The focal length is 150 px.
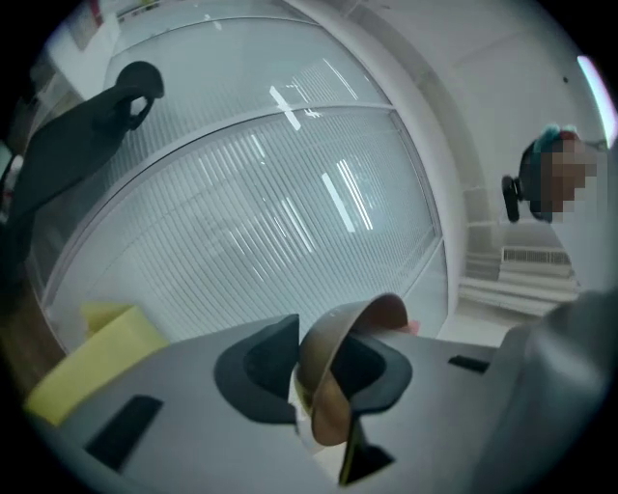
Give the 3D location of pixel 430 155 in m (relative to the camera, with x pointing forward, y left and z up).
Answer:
(0.854, -0.965, 0.723)

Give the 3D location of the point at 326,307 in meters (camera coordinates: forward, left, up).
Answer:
(0.541, -0.068, -0.241)

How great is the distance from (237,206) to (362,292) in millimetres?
599

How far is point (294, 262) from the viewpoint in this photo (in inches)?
18.80

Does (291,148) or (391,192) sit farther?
(391,192)

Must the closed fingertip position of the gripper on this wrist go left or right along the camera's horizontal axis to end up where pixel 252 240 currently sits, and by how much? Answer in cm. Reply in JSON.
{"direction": "left", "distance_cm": 17.8}

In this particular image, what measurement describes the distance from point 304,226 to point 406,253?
2.133 feet

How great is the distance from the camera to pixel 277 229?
447mm

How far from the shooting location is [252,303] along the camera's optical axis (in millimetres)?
424

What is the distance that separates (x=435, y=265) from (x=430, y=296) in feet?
0.831

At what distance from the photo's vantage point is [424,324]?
94.2 cm

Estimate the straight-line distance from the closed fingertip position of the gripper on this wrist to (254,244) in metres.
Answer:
0.360

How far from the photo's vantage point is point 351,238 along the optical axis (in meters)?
0.572

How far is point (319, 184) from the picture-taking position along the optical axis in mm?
500

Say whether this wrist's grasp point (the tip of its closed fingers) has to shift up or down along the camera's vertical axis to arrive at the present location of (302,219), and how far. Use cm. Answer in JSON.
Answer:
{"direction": "up", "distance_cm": 14.2}

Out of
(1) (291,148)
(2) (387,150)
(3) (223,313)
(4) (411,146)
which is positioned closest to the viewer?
(3) (223,313)

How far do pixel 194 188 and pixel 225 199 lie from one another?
0.322 feet

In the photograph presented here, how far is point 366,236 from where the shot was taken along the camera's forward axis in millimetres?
609

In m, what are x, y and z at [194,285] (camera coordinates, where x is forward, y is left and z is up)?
(0.351, 0.333, -0.114)

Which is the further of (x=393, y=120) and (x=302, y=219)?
(x=393, y=120)

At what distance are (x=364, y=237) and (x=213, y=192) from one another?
57.9cm

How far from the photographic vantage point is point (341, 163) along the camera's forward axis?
0.536 metres

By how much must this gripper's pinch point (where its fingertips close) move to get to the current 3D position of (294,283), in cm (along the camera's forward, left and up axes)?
(37.0, 6.0, -7.3)

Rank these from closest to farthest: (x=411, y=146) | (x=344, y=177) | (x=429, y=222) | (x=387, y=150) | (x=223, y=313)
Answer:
1. (x=223, y=313)
2. (x=344, y=177)
3. (x=387, y=150)
4. (x=411, y=146)
5. (x=429, y=222)

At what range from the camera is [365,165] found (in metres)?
0.595

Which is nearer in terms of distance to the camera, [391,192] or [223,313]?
[223,313]

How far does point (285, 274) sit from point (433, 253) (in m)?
1.068
